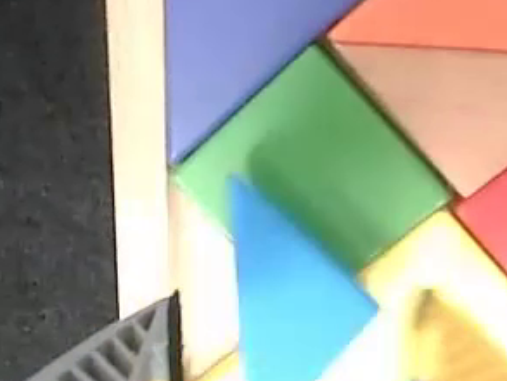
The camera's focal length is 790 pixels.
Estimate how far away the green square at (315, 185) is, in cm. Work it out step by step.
True size ≈ 3.5 cm
Edges: (243, 107), (379, 255)
Apparent size = sqrt((379 - 243)^2 + (255 - 107)^2) = 201 px
Depth = focal length * true size / apparent size = 790 * 3.5 / 201 = 13.8 cm
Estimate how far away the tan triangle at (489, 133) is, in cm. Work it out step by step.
True size ≈ 2.1 cm
Edges: (487, 180), (494, 52)
Apparent size = sqrt((494 - 487)^2 + (180 - 52)^2) = 128 px
Depth = focal length * true size / apparent size = 790 * 2.1 / 128 = 13.0 cm
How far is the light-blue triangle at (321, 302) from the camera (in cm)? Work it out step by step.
True size ≈ 2.1 cm
Edges: (237, 308), (370, 299)
Apparent size = sqrt((370 - 237)^2 + (308 - 299)^2) = 133 px
Depth = focal length * true size / apparent size = 790 * 2.1 / 133 = 12.5 cm
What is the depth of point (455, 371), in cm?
11.0
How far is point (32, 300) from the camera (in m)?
0.163
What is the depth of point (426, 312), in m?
0.127
